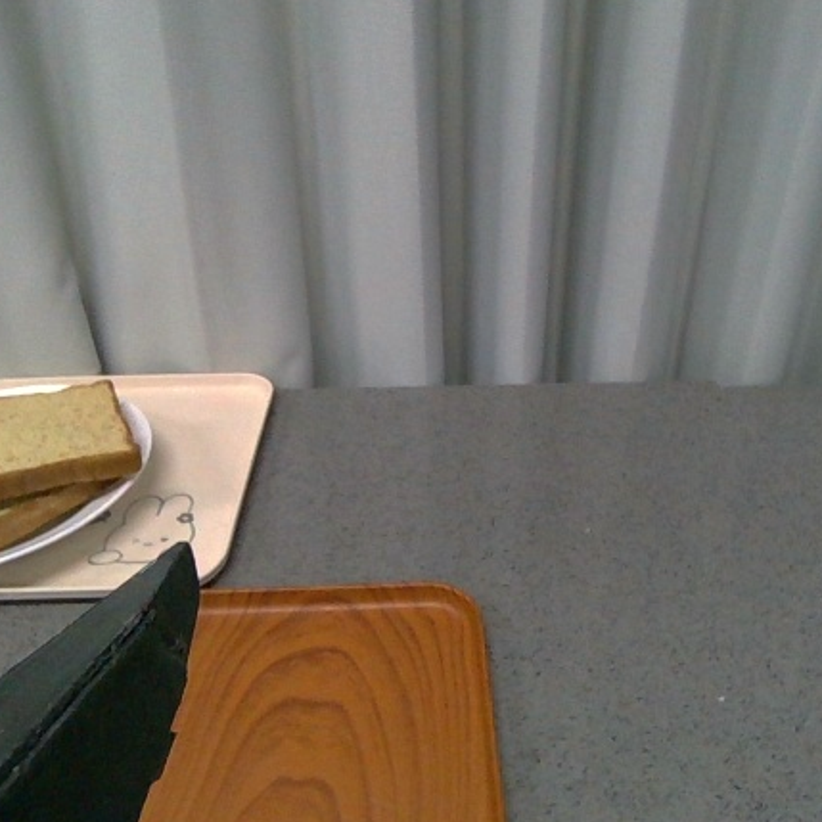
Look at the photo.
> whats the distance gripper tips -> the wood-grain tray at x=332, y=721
0.34 m.
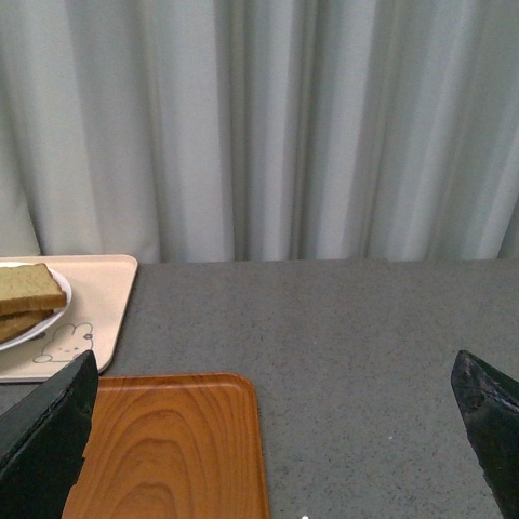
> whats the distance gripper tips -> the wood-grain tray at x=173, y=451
0.34 m.
